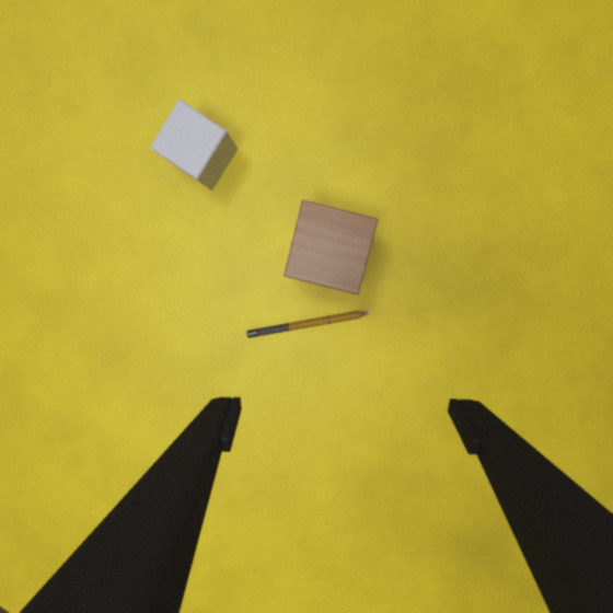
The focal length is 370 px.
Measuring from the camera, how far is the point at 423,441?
0.312m

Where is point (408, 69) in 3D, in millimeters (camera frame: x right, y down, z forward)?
(79, -184, 284)

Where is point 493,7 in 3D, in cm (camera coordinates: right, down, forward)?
(14.2, -22.8, 27.8)

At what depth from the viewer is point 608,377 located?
0.303 metres

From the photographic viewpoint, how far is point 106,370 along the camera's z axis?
0.314m

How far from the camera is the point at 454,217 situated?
29.4 cm

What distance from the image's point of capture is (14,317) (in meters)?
0.312

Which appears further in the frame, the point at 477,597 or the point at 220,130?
the point at 477,597

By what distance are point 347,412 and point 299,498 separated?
8.9cm

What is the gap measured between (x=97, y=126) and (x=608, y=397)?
0.473 meters

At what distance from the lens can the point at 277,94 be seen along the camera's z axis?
28.9 centimetres

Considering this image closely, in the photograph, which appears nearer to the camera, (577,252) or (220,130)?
(220,130)

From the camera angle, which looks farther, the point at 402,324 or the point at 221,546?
the point at 221,546

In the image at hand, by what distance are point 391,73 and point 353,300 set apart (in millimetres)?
179

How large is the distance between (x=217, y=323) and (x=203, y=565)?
0.220m

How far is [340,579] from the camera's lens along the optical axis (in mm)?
327

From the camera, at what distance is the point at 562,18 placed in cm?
27.8
